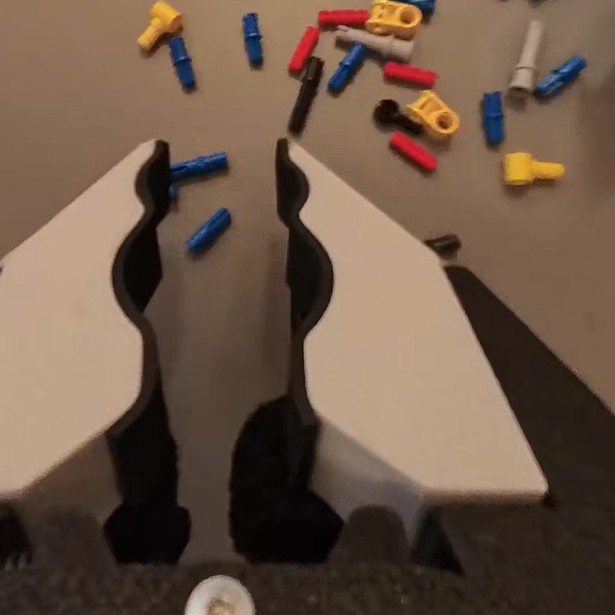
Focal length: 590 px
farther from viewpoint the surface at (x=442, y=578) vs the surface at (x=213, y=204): The surface at (x=213, y=204).
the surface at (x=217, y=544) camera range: 178 mm.
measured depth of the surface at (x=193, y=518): 177 mm.
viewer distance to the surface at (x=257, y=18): 174 mm.
